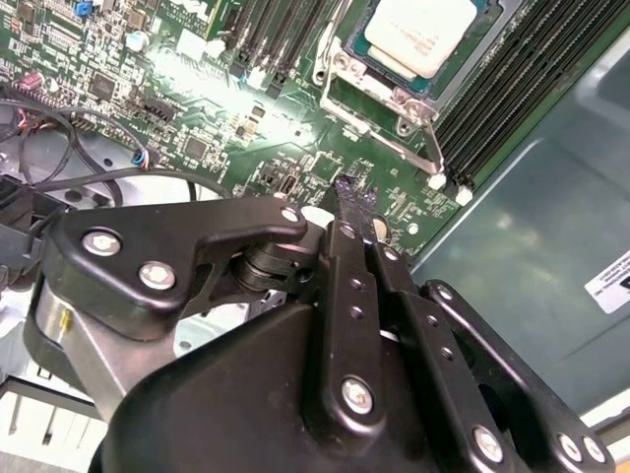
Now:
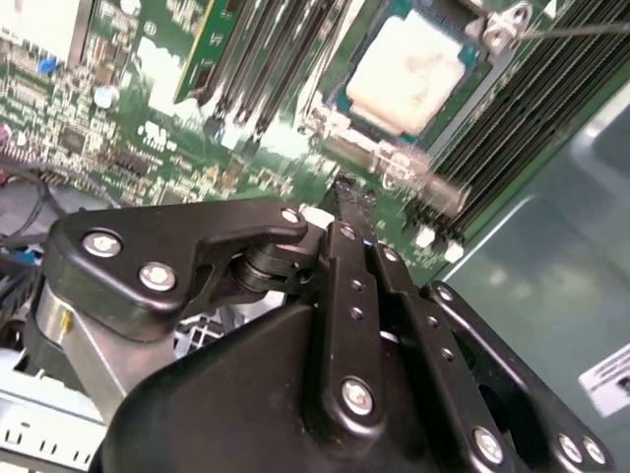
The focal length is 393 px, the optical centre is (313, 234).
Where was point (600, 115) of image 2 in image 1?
[605, 59]
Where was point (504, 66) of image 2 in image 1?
[513, 10]
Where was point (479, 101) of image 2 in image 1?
[490, 45]
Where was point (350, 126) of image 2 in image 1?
[366, 72]
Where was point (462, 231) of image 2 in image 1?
[471, 176]
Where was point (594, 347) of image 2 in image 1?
[599, 258]
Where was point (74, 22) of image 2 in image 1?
out of view
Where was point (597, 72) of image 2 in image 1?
[602, 14]
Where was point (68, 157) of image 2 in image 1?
[97, 104]
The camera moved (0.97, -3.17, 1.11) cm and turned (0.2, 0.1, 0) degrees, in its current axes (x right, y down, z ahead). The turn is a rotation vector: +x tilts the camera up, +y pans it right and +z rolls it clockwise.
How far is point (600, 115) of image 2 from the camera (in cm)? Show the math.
Same point in image 1: (605, 59)
Lens distortion: small
With the camera's turn undone = (605, 59) rotated by (-0.2, -0.1, 0) degrees = (603, 61)
Disparity in y = 61 − 115 = -54 px
Pixels from centre = 61 − 234 = -173 px
Depth = (focal length × move down − pixels from centre × move ahead) ÷ disparity = (393 × (-3.17) − (-173) × 1.11) ÷ (-54) = (-1245.81 − (-192.03)) ÷ (-54) = -1053.78 ÷ (-54) = 19.5 cm
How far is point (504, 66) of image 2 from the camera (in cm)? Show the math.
Same point in image 1: (513, 10)
Lens distortion: small
With the camera's turn undone = (513, 10) rotated by (-0.2, -0.1, 0) degrees = (512, 12)
Disparity in y = 12 − 66 = -54 px
Pixels from centre = 12 − 234 = -222 px
Depth = (focal length × move down − pixels from centre × move ahead) ÷ disparity = (393 × (-3.17) − (-222) × 1.11) ÷ (-54) = (-1245.81 − (-246.42)) ÷ (-54) = -999.39 ÷ (-54) = 18.5 cm
